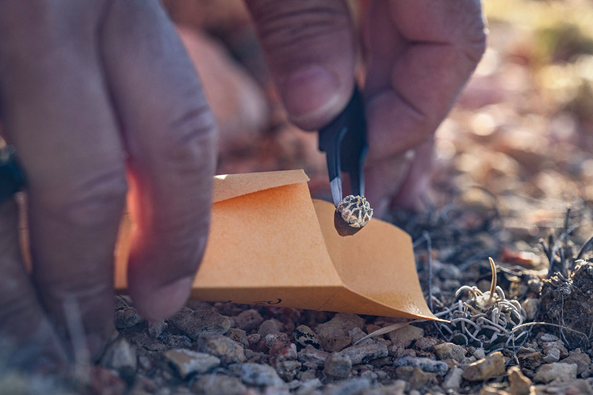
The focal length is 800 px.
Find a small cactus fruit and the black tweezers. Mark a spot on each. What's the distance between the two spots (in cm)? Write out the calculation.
Small cactus fruit: at (351, 215), depth ≈ 15.8 cm
Black tweezers: at (346, 147), depth ≈ 19.4 cm
Offset across the image ≈ 1.6 cm
Depth offset = 19.4 − 15.8 = 3.6 cm
Total distance = √(offset across the image² + depth offset²) = √(1.6² + 3.6²) = 3.9 cm
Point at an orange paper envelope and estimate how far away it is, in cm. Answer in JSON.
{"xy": [296, 252], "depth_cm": 15.4}
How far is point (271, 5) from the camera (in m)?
0.209
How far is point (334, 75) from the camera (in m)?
0.200
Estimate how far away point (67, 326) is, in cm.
13.5
